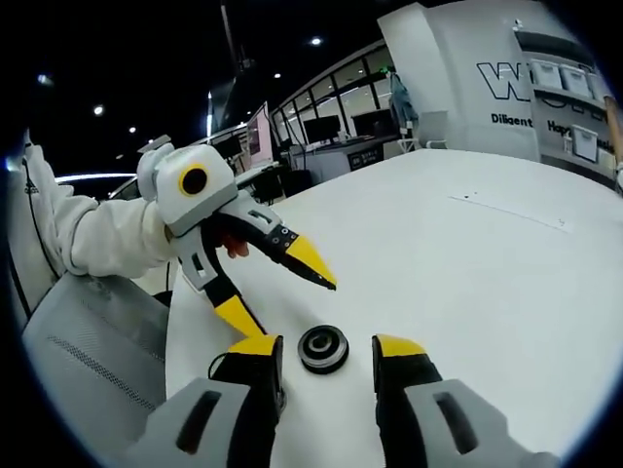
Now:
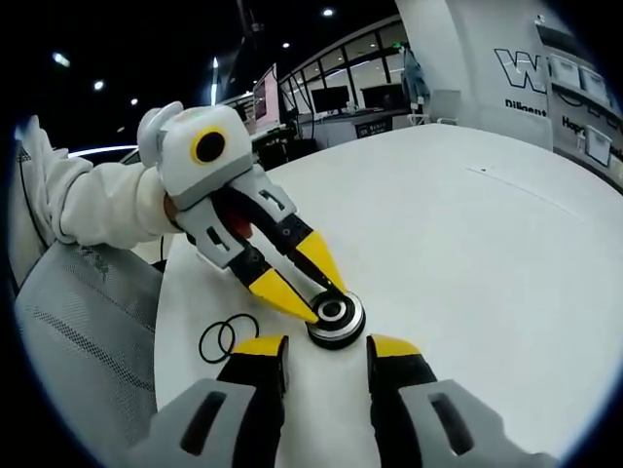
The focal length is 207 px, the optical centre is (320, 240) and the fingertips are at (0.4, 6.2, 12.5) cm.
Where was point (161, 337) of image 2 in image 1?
[169, 366]
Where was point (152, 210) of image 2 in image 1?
[156, 237]
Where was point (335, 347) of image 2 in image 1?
[325, 372]
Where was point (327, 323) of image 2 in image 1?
[316, 353]
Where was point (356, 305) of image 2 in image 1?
[340, 338]
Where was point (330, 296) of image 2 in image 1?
[318, 332]
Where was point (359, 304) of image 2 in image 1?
[343, 337]
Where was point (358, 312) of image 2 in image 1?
[342, 344]
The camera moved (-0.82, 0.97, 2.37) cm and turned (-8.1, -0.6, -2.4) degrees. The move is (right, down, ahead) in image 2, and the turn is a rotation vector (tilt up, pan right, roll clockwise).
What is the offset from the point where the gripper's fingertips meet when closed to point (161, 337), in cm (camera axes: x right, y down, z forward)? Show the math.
In image 1: (169, 366)
Lens distortion: too large to triangulate
Estimated depth ≈ 16.4 cm
Right of the camera ≈ -18.2 cm
Down from the camera ≈ 11.2 cm
From the fingertips = (right, down, depth) − fingertips = (-18.2, 11.2, 16.4) − (0.4, 6.2, 12.5) = (-18.6, 5.0, 3.9) cm
Would closing now pinch that exact spot? no
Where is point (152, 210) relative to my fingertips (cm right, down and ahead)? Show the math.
In image 1: (156, 237)
Lens distortion: too large to triangulate
Estimated depth ≈ 16.5 cm
Right of the camera ≈ -17.9 cm
Down from the camera ≈ -3.2 cm
From the fingertips = (right, down, depth) − fingertips = (-17.9, -3.2, 16.5) − (0.4, 6.2, 12.5) = (-18.3, -9.4, 4.0) cm
Would closing now pinch that exact spot? no
